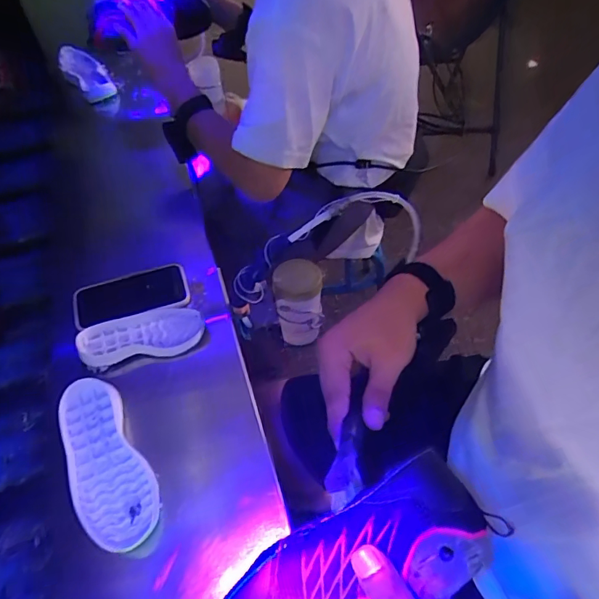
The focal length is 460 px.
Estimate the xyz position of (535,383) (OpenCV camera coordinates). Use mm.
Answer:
(172, 61, 336)

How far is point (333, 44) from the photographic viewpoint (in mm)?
641

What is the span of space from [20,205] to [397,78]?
2.385 feet

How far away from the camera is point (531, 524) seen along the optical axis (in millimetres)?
352

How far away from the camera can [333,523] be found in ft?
0.983

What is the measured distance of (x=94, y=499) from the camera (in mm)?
497

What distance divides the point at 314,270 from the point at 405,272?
268 millimetres

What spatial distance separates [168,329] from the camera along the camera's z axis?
62.6 cm

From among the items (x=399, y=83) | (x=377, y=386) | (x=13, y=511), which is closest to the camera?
(x=377, y=386)

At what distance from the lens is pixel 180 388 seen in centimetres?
116.5

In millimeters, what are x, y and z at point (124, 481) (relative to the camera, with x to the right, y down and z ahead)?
(-192, 200, 506)

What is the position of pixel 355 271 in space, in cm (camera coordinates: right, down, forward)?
(12.7, -6.4, 105.4)

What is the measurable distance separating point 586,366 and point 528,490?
13.1cm

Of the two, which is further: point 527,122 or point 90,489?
point 527,122

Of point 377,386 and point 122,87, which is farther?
point 122,87

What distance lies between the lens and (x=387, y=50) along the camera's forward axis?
65.7cm

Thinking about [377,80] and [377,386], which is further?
[377,80]

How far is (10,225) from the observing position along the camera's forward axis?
0.881 meters

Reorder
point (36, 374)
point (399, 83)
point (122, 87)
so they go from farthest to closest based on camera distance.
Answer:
point (122, 87), point (399, 83), point (36, 374)

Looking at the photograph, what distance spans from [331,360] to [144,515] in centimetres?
27.2

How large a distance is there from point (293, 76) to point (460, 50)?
123.6cm

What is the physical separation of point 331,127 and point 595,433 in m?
0.561

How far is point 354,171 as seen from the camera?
792mm
